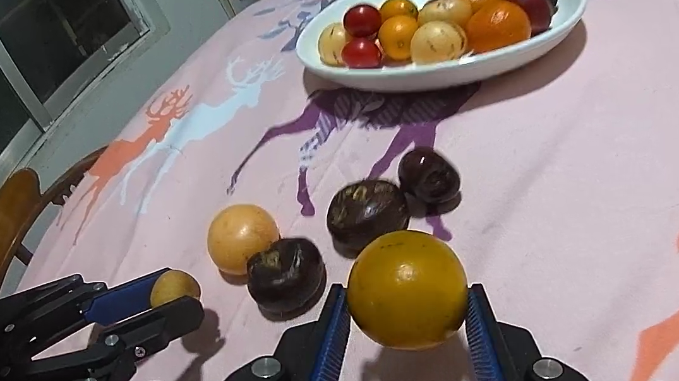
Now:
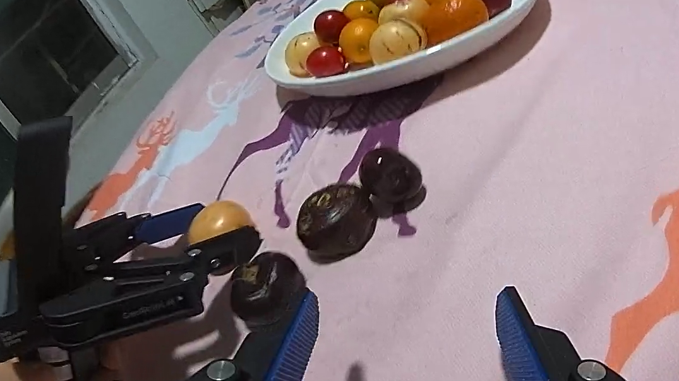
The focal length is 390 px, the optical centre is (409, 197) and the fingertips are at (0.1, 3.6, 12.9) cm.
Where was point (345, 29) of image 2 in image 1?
[385, 24]
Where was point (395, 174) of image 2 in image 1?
[436, 176]
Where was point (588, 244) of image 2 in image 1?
[619, 264]
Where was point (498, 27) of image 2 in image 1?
[541, 44]
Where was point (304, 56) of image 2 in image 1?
[340, 46]
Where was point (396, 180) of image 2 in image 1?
[436, 182]
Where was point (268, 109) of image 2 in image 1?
[293, 94]
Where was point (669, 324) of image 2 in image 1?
out of view
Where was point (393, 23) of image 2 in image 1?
[436, 23]
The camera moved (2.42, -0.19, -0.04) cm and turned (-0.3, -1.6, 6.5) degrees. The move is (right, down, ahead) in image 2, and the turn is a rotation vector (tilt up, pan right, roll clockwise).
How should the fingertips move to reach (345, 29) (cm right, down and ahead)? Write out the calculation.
Match in image 1: (385, 24)
Lens distortion: too large to triangulate
Depth ≈ 28.6 cm
Right of the camera ≈ -5.1 cm
Down from the camera ≈ -13.3 cm
Offset = (right, down, depth) − fingertips = (-5.1, -13.3, 28.6) − (0.1, 3.6, 12.9) = (-5.2, -16.9, 15.7) cm
Would the fingertips close on that exact spot? no
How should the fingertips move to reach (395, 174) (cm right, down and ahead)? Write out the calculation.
Match in image 1: (436, 176)
Lens distortion: small
Corrected for the turn = (436, 176) rotated by (0.3, 1.6, -6.5) degrees = (444, 170)
Shift in x = 444 − 395 = 49 px
Pixels from centre = 444 − 409 = 35 px
Depth = (focal length × move right − pixels from centre × move ahead) ÷ shift = (390 × 2.42 − 35 × (-0.04)) ÷ 49 = (943.8 − (-1.4)) ÷ 49 = 945.2 ÷ 49 = 19.3 cm
Right of the camera = (x − centre x) × depth ÷ focal length = (395 − 409) × 19.3 ÷ 390 = -0.7 cm
Down from the camera = (y − centre y) × depth ÷ focal length = (174 − 197) × 19.3 ÷ 390 = -1.1 cm
Offset = (right, down, depth) − fingertips = (-0.7, -1.1, 19.3) − (0.1, 3.6, 12.9) = (-0.8, -4.7, 6.4) cm
Would the fingertips close on that exact spot? no
